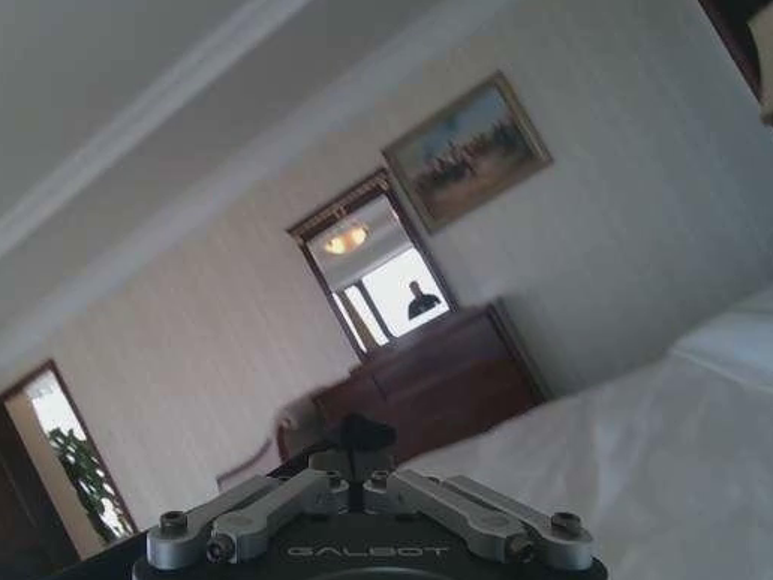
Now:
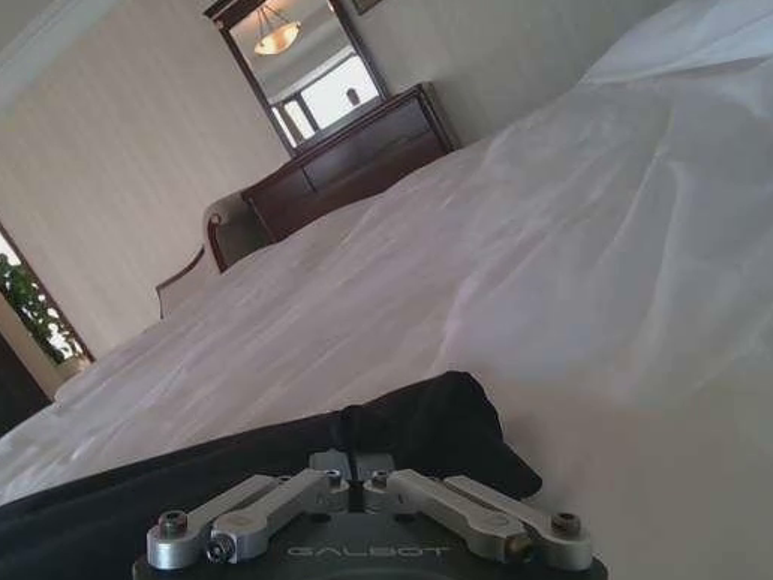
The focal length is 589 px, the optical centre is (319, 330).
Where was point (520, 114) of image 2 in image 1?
[590, 329]
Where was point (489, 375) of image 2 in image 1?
out of view
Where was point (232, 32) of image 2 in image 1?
[309, 244]
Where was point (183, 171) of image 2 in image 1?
[254, 367]
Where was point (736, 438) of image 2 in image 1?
out of view
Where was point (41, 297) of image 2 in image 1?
[99, 472]
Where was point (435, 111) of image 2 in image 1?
[507, 331]
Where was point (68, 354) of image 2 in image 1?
[118, 534]
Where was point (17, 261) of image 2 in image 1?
[83, 437]
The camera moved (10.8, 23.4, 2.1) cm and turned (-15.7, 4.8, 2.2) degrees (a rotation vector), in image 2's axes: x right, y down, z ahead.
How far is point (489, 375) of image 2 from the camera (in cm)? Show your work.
Same point in image 1: out of view, so can't triangulate
Depth ≈ 32.4 cm
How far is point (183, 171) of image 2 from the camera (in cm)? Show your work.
Same point in image 1: (254, 367)
Lens distortion: small
With the camera's turn undone = (254, 367) rotated by (15.7, -4.8, -2.2) degrees = (200, 207)
Parallax in y = 207 - 171 = 36 px
Pixels from centre = 207 - 330 = -123 px
Depth = (focal length × move down - pixels from centre × move ahead) / parallax = (589 × 23.4 - (-123) × 2.1) / 36 = (13782.6 - (-258.3)) / 36 = 14040.9 / 36 = 390.0 cm
